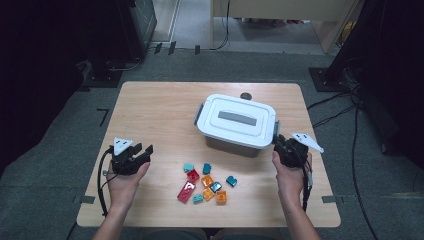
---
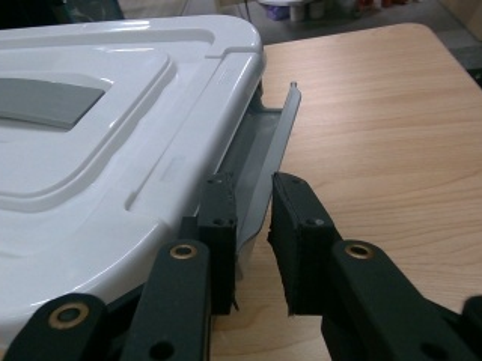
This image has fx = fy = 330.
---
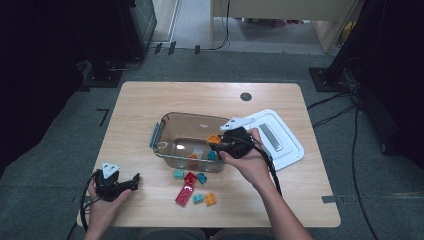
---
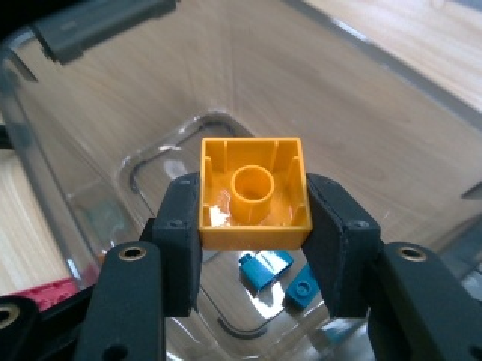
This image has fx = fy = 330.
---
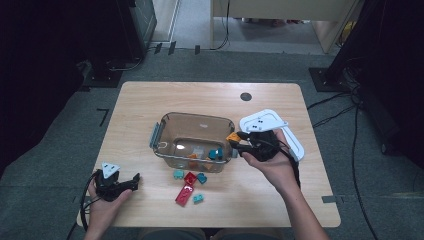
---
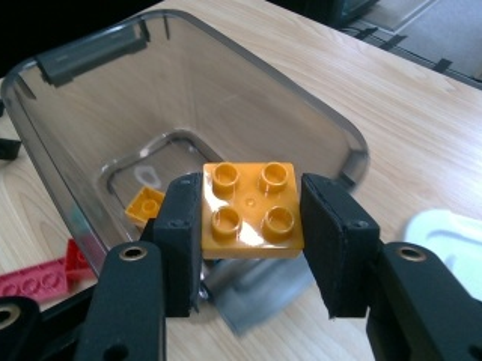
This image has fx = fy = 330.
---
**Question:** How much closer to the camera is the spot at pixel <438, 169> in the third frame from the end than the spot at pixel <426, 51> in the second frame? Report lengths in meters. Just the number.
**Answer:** 0.20

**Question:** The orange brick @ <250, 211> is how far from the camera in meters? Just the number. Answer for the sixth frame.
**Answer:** 0.10

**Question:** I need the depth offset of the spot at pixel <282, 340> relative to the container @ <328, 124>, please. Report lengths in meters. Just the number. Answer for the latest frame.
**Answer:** 0.04

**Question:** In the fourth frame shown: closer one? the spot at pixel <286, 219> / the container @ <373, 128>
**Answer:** spot at pixel <286, 219>

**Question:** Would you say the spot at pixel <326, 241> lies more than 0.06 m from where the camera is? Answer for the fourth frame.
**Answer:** Yes

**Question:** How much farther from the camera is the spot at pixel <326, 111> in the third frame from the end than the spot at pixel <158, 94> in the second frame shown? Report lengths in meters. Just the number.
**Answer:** 0.04

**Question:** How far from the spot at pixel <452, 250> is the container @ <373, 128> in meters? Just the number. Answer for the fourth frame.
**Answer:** 0.09

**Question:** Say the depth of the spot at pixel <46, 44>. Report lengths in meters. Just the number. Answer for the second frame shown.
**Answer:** 0.23

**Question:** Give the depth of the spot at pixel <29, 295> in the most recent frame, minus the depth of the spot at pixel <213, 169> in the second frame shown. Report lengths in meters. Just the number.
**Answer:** 0.14

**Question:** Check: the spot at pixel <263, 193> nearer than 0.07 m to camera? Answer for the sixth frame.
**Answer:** No

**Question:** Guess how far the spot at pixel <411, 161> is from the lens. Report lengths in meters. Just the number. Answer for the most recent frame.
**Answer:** 0.35

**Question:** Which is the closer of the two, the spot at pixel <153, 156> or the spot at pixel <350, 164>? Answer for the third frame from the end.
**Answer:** spot at pixel <350, 164>

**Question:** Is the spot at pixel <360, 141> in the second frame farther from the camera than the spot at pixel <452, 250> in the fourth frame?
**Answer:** Yes

